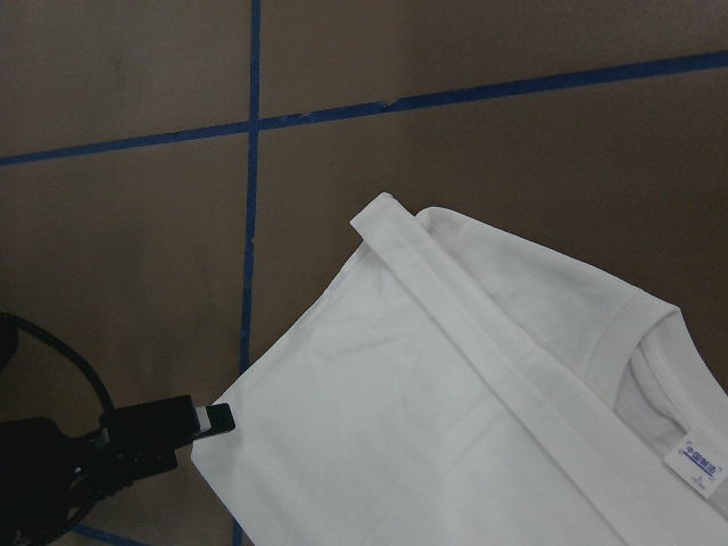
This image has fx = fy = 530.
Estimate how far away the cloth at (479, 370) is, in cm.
38.4
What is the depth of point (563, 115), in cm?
35.8
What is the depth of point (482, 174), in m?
0.38
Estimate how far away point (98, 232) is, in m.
0.55
